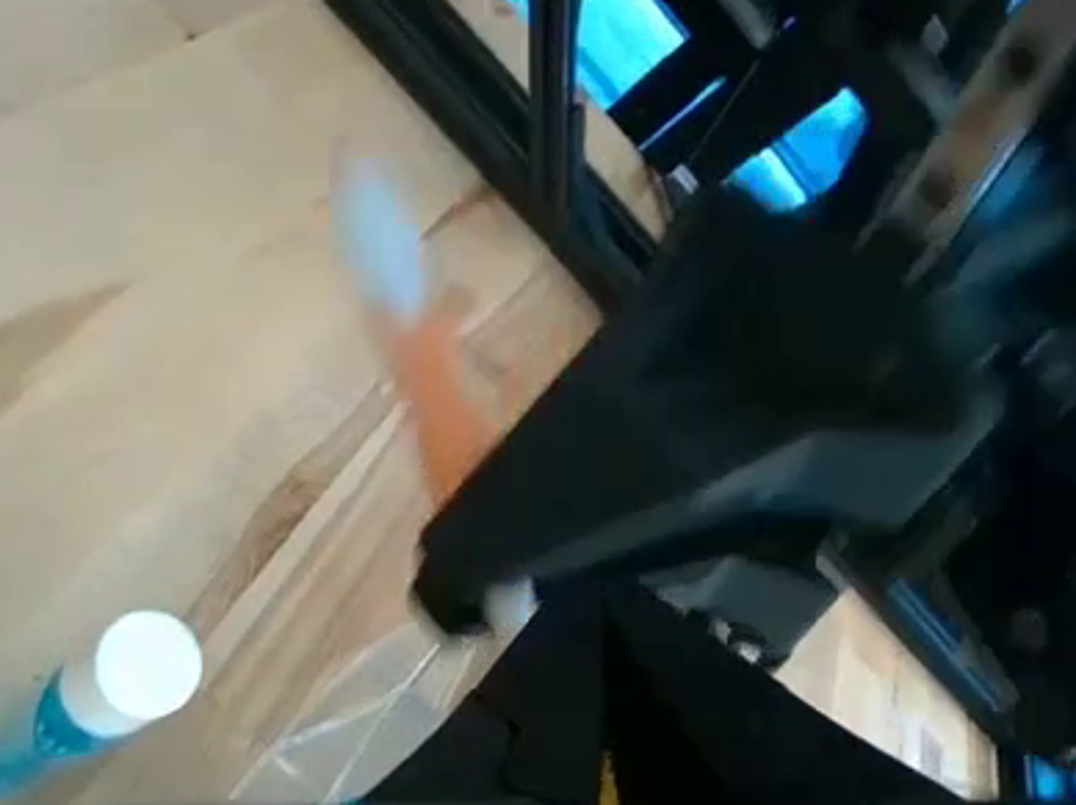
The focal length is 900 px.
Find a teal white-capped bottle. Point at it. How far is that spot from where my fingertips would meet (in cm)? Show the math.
Where the fingertips would meet: at (611, 609), depth ≈ 10.9 cm
Teal white-capped bottle: at (114, 690), depth ≈ 17.8 cm
Forward = object depth - fingertip depth = 17.8 - 10.9 = 6.9 cm
Right of the fingertips ≈ -9.2 cm
Down from the fingertips ≈ 2.8 cm
Total distance = √(forward² + right² + down²) = √(6.9² + (-9.2)² + 2.8²) = 11.8 cm
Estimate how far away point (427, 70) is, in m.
0.488
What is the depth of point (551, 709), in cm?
7.1
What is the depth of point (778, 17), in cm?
76.3
